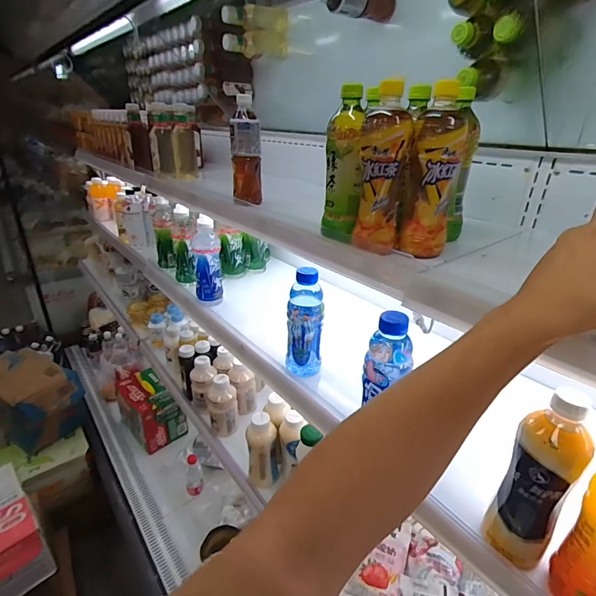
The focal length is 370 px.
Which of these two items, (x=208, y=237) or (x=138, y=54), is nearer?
(x=208, y=237)

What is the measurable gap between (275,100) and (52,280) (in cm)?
161.3

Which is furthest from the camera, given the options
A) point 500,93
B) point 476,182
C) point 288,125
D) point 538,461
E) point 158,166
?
point 288,125

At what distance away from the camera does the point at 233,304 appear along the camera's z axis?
1.160m

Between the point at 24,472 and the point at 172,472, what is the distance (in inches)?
18.77

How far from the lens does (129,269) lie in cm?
139.7

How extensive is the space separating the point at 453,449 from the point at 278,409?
568mm

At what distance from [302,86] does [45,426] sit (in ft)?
4.820

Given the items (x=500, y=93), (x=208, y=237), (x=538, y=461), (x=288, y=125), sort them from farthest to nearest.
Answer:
(x=288, y=125) > (x=208, y=237) > (x=500, y=93) > (x=538, y=461)

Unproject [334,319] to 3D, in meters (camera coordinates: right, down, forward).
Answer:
(0.117, 0.067, 1.195)

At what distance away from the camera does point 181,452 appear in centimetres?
136.2

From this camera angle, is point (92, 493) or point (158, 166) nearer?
point (158, 166)

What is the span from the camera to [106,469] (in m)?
1.362

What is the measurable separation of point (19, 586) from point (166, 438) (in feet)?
1.822

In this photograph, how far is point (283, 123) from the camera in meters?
1.214

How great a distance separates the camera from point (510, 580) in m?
0.415

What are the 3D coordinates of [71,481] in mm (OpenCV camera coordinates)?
(-821, 666, 1348)

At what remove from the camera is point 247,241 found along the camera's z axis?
3.672ft

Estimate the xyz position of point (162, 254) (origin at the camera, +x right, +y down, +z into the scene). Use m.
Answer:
(-0.414, -0.134, 1.141)

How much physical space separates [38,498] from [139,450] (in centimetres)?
33.8

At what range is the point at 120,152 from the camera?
131.6 cm

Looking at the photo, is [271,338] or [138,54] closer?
[271,338]

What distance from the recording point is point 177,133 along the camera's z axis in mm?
1062
